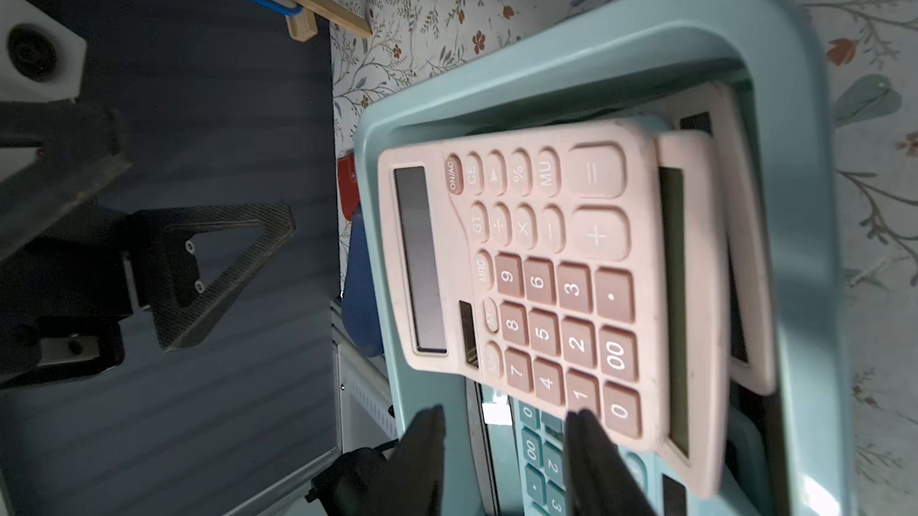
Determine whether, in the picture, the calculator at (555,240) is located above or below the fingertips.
above
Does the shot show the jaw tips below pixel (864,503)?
no
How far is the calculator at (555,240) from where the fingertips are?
7.4 cm
